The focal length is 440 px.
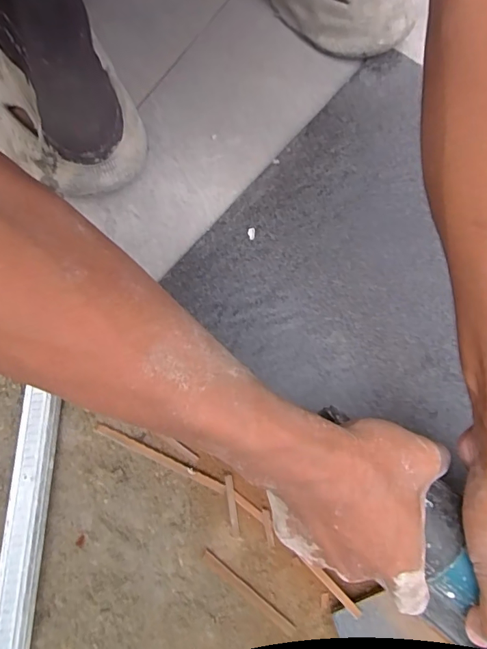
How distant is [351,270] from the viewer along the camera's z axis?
377mm

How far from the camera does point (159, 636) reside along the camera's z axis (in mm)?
372

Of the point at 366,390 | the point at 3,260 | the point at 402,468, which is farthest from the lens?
the point at 366,390

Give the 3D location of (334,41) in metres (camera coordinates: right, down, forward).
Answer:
(0.087, -0.272, 0.424)

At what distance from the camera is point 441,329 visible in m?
0.366

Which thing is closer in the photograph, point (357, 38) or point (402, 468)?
point (402, 468)

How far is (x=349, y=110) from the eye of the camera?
0.418 m

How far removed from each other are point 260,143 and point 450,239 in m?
0.253

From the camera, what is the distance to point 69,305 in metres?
0.178

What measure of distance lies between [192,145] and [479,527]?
37.4 centimetres

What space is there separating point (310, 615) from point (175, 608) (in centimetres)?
11.4

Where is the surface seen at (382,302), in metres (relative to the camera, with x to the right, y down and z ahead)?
(0.117, -0.018, 0.372)

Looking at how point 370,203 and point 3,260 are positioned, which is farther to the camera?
point 370,203

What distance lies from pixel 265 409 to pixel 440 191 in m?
0.135

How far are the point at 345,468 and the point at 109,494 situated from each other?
0.822 ft

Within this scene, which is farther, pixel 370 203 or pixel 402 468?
pixel 370 203

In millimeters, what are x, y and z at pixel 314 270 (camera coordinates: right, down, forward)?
(61, -47, 378)

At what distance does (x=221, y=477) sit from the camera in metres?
0.398

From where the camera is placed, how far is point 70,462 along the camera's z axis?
395mm

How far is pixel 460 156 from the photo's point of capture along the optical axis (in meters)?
0.197

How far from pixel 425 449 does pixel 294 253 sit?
0.643 feet

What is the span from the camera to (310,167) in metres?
0.401

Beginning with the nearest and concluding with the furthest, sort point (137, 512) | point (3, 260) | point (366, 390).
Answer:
point (3, 260) < point (366, 390) < point (137, 512)
